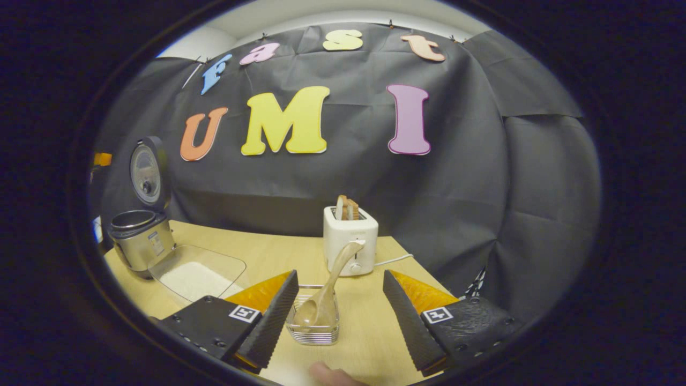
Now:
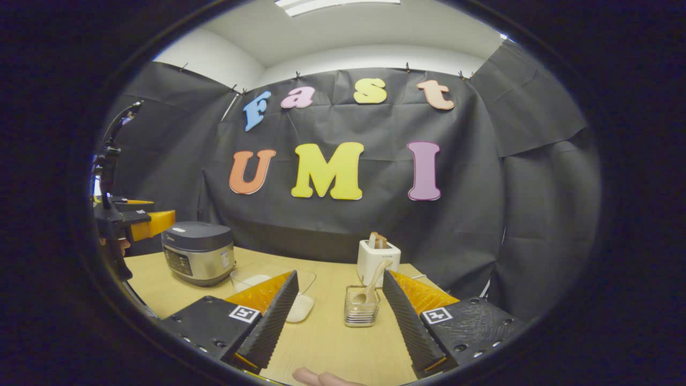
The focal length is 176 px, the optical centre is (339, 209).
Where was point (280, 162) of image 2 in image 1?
[231, 119]
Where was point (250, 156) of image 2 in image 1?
[202, 118]
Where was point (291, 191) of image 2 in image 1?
[241, 149]
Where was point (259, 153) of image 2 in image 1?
[211, 113]
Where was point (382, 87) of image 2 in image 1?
[359, 36]
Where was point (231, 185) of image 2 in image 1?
[182, 153]
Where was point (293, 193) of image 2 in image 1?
[244, 151]
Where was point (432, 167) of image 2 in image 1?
[419, 115]
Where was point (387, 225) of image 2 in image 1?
[361, 186]
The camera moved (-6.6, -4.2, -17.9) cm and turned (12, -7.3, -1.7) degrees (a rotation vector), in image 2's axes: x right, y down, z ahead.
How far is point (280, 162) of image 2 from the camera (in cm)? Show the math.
In image 1: (231, 119)
Lens distortion: too large to triangulate
Estimated depth ≈ 89.0 cm
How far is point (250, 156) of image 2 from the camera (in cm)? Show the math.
In image 1: (202, 118)
Lens distortion: too large to triangulate
Estimated depth ≈ 93.8 cm
